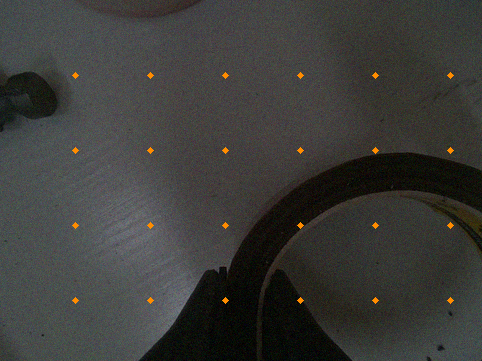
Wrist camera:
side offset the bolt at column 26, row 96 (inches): left 3
